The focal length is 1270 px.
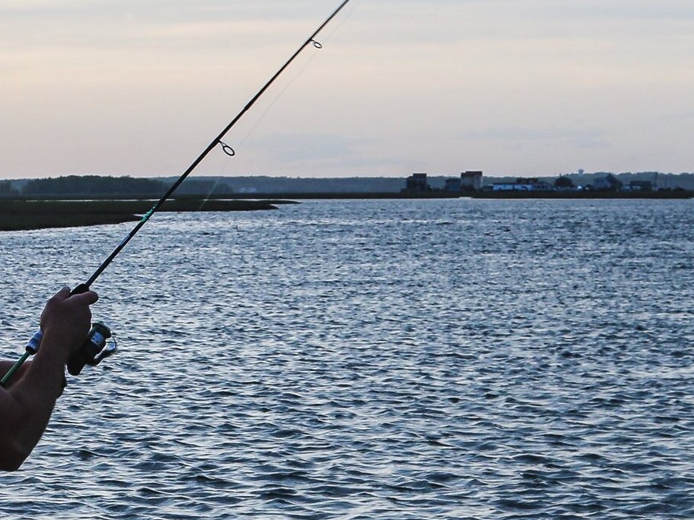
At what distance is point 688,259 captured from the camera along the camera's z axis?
63.7m

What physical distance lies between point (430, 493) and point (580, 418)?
5.34m

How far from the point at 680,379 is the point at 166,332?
476 inches

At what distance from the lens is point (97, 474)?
13.5m

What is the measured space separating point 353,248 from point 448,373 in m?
54.2

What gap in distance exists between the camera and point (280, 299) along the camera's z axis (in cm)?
3834

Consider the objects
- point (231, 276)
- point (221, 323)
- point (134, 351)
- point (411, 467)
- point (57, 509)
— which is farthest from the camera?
point (231, 276)

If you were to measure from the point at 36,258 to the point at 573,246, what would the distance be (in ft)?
114

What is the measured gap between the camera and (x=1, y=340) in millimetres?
26360

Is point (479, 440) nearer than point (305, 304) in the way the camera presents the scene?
Yes

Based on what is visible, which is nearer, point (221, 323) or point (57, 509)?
point (57, 509)

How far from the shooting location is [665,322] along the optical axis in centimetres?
3242

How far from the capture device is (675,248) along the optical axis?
2977 inches

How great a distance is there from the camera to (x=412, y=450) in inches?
592

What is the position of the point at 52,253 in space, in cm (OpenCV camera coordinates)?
(-1502, -33, 6384)

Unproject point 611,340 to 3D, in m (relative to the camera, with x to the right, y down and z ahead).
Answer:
(5.76, 1.76, 28.11)

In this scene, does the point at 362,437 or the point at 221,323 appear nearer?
the point at 362,437

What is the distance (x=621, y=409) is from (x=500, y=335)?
10509 millimetres

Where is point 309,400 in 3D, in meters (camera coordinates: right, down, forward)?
(-0.57, 2.09, 18.87)

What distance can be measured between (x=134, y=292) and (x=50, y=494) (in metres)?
29.4

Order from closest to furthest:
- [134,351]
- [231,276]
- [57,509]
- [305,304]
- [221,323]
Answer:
1. [57,509]
2. [134,351]
3. [221,323]
4. [305,304]
5. [231,276]

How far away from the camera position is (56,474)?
44.4ft

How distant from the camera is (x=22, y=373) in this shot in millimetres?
3030
